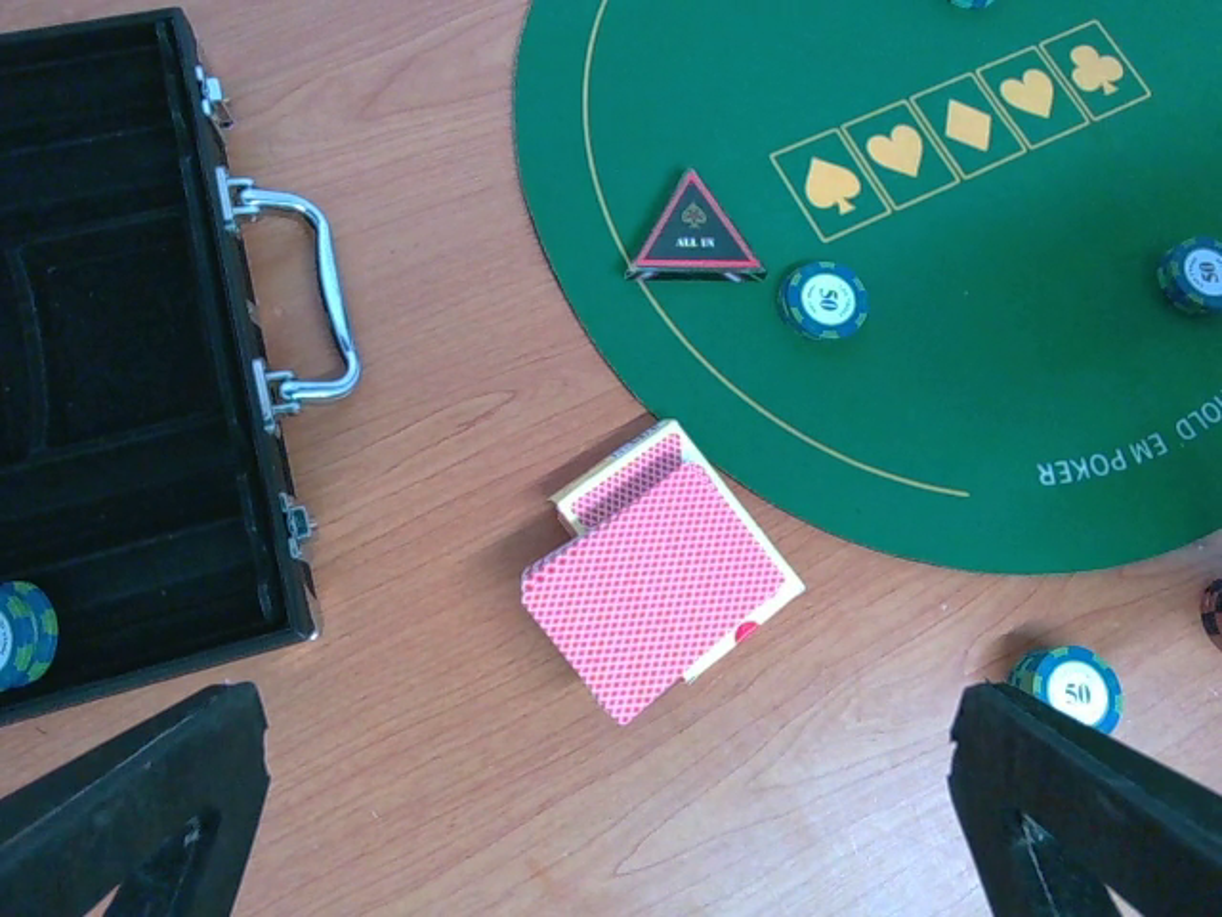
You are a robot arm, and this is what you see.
(1) What is the position of the chip in millimeters, measured from the camera along the axes x right, y forward, z up?
Solution: (105, 356, 77)
(2) Determine the vector, in millimeters, from the camera's origin to the red-backed card deck, with components along x right, y forward, z up.
Solution: (22, 297, -48)
